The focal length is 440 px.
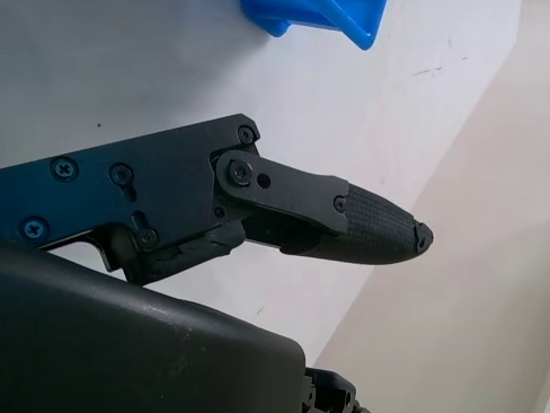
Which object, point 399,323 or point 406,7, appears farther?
point 399,323

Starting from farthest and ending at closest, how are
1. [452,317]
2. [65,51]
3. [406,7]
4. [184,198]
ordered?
1. [452,317]
2. [406,7]
3. [65,51]
4. [184,198]

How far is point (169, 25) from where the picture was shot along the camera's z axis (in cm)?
22.8

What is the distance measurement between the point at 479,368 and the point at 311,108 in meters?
0.517

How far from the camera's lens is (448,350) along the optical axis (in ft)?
2.212

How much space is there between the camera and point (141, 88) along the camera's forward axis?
0.226 meters

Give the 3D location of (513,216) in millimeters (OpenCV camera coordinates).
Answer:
(429, 18, 793)

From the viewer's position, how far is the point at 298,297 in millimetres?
415

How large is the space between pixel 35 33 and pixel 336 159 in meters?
0.260

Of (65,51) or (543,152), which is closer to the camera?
(65,51)

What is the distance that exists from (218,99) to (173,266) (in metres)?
0.201

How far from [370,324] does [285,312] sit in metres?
0.384

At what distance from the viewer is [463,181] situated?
87.3 centimetres

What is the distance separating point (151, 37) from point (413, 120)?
348 millimetres

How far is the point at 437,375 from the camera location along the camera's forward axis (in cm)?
65.6

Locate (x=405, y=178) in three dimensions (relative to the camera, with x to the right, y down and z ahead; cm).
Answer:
(15.5, -3.2, 52.9)

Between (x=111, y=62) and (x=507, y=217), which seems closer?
(x=111, y=62)

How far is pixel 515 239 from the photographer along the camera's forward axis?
2.498ft

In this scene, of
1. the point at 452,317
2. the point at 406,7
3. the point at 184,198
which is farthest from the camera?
the point at 452,317

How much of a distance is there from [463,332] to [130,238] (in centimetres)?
71.5

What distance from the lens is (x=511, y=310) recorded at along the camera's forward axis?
685 mm

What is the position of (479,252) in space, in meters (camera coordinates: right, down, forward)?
(0.356, 0.080, 0.766)

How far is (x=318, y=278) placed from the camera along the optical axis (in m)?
0.434
